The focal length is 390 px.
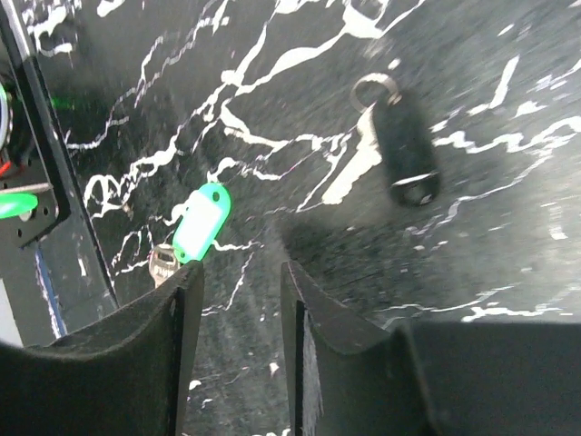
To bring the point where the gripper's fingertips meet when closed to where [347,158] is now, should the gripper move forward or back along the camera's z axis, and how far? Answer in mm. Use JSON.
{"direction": "forward", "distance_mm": 27}

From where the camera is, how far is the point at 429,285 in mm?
164

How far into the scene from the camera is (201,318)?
217 mm

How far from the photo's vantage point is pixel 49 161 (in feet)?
0.885

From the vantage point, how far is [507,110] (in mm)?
148

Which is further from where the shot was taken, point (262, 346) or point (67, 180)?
point (67, 180)

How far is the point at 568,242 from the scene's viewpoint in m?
0.143

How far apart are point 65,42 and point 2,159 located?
10.3cm

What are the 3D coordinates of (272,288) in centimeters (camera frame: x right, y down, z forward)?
(-0.9, 3.5, 19.6)

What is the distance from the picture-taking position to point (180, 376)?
105mm

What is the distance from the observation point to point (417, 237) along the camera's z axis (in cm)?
16.4

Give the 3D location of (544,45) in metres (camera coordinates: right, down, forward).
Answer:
(0.087, -0.059, 0.142)

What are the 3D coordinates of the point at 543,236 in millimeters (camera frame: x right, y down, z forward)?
(89, 7, 146)

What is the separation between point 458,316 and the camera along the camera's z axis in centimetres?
16.0

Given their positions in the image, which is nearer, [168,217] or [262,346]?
[262,346]

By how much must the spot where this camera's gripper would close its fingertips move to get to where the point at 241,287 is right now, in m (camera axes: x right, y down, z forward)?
(-0.006, 0.017, 0.056)

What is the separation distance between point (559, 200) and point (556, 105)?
33mm

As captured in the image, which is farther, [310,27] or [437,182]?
[310,27]

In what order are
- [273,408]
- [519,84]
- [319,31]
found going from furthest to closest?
[273,408]
[319,31]
[519,84]

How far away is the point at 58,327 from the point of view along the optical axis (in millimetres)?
277

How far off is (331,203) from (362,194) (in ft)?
0.048

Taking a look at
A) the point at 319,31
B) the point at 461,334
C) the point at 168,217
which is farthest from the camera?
the point at 168,217

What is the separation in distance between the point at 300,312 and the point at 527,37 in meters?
0.128

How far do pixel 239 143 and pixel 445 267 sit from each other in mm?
112

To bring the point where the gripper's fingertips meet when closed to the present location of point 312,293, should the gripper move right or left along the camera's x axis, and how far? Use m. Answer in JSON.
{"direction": "right", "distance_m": 0.025}

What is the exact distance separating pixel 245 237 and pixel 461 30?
12.8 centimetres

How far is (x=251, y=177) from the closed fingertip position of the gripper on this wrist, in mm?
63
